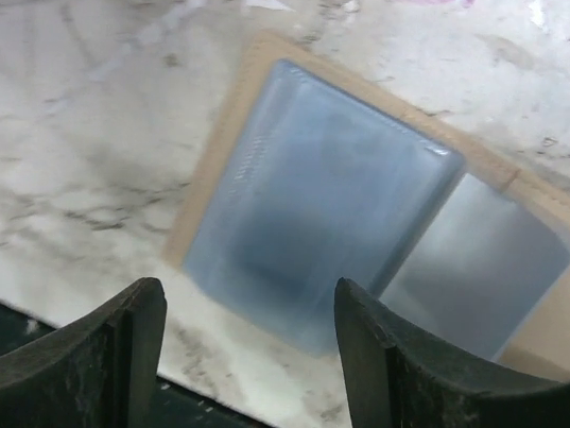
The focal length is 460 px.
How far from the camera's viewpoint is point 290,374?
20.6 cm

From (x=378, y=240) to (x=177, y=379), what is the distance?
0.124 meters

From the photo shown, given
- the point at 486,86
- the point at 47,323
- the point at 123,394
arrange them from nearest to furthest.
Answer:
the point at 123,394
the point at 486,86
the point at 47,323

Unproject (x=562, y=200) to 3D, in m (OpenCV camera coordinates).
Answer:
(0.092, -0.004, 0.158)

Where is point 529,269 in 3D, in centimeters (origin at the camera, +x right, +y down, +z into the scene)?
(8.3, 1.9, 15.9)

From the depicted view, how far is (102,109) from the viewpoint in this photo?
0.189 meters

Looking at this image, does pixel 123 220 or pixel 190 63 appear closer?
pixel 190 63

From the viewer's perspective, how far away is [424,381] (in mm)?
68

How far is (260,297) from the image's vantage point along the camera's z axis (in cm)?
19.7

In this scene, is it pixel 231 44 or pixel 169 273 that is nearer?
pixel 231 44

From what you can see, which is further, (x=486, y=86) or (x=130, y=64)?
(x=130, y=64)

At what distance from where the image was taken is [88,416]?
3.31 inches

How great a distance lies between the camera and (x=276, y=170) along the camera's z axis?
0.178 m

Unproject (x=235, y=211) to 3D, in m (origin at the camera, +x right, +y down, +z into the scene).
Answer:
(-0.021, -0.001, 0.188)

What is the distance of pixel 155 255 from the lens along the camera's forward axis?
0.205m

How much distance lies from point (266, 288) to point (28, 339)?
14.6 cm

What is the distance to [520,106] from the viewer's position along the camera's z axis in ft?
0.502

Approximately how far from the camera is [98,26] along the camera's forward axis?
0.179 metres

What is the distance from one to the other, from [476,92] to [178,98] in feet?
0.352

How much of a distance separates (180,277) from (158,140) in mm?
61

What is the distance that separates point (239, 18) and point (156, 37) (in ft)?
0.111

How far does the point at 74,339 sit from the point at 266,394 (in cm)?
14.0

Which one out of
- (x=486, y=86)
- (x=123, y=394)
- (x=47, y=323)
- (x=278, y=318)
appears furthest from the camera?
(x=47, y=323)
